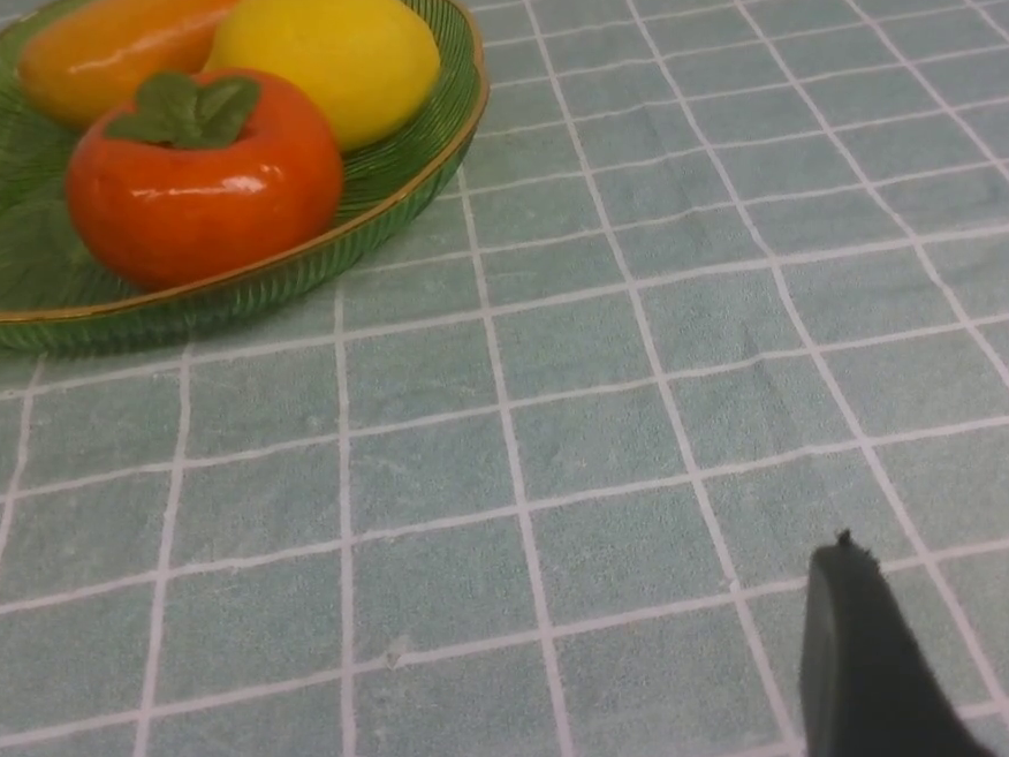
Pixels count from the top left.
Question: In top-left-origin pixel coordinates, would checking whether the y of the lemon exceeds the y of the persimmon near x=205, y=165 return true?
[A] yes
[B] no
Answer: B

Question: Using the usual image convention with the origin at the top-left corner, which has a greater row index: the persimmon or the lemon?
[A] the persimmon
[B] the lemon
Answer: A

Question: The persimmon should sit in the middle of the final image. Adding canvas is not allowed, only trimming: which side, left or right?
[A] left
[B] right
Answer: B

